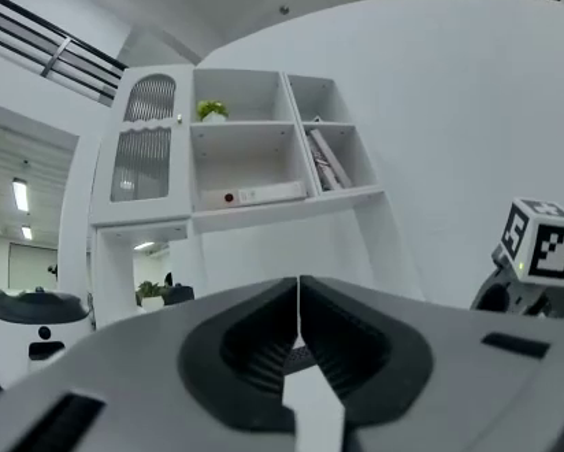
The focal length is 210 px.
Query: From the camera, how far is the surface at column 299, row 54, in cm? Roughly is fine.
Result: 132 centimeters
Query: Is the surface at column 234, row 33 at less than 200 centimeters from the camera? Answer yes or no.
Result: No
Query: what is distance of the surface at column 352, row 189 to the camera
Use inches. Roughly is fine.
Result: 28 inches
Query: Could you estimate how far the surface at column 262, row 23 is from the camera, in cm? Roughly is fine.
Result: 336 centimeters
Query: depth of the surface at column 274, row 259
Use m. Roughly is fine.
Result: 1.34 meters
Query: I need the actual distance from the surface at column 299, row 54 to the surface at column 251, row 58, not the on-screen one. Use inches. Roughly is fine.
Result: 25 inches
